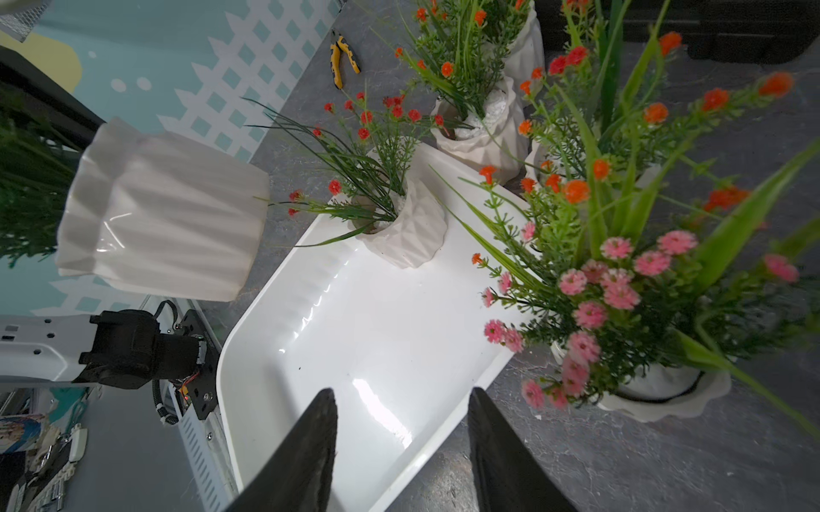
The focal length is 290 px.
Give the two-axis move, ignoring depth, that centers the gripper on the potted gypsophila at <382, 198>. Left by 2.3 cm / up by 0.5 cm.
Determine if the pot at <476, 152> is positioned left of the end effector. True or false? False.
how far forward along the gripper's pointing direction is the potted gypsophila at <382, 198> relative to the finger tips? 20.7 cm.
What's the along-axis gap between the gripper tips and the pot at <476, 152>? 22.1 cm.
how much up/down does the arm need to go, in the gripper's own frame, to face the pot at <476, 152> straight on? Up by 4.3 cm.
